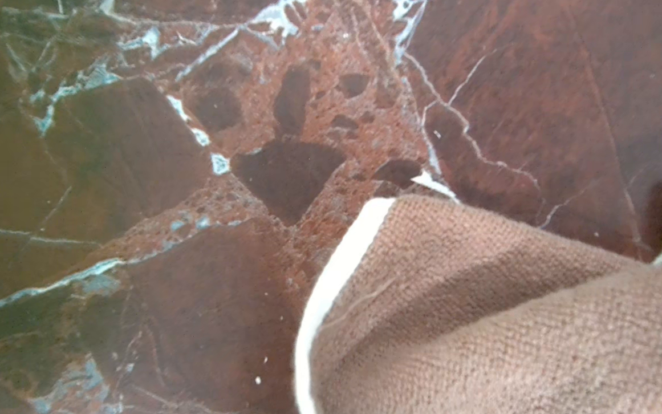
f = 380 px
Operator: Can you measure point [61, 328] to point [21, 307]? In cm, please. Leave out the unit.
Robot: 1.4
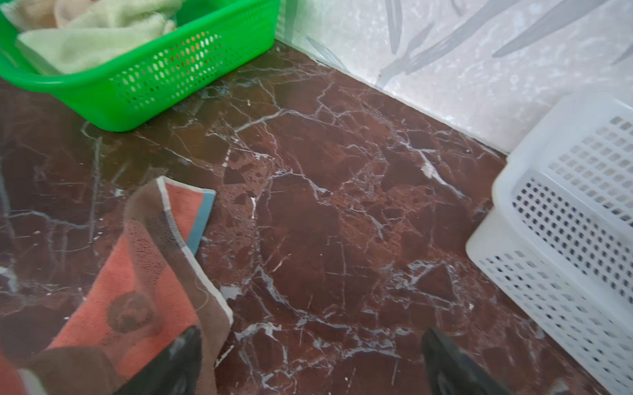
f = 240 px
Operator: Can you measure point [519, 389] to point [561, 175]? In cm, please. Leave out the unit.
Robot: 26.7
